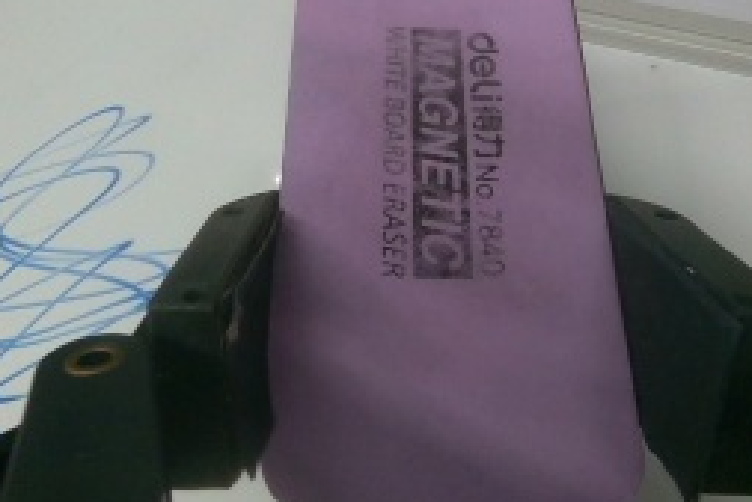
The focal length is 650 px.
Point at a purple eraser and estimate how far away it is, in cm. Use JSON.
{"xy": [453, 399], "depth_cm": 7.6}
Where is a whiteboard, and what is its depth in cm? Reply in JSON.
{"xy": [7, 132], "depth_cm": 23.6}
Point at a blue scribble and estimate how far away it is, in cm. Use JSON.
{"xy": [43, 286], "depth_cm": 19.6}
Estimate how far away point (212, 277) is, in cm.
7.1
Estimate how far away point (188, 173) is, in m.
0.20
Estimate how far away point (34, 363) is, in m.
0.18
